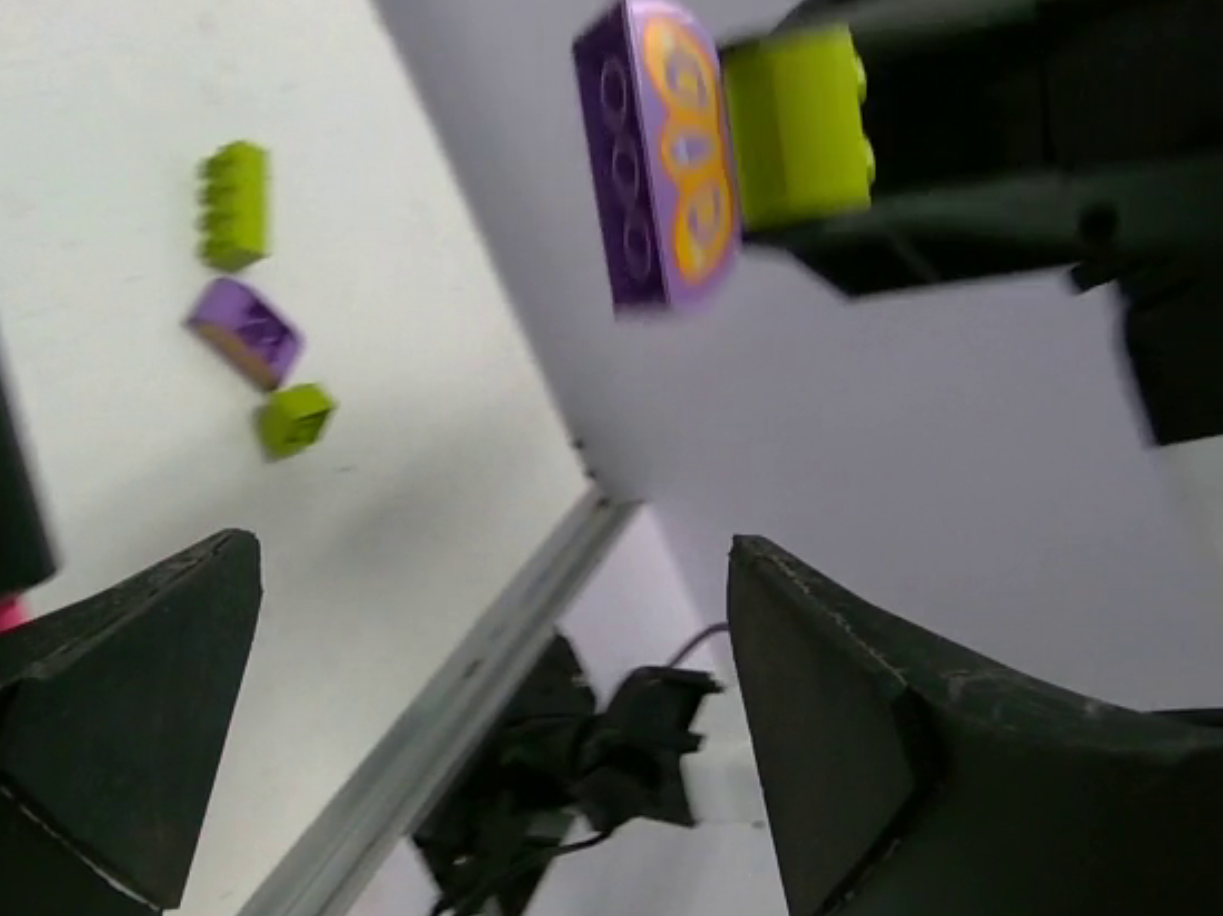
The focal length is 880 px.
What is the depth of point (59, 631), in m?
0.10
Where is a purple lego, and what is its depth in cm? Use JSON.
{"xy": [649, 65], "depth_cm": 17.4}
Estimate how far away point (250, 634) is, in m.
0.15
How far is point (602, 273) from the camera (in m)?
0.71
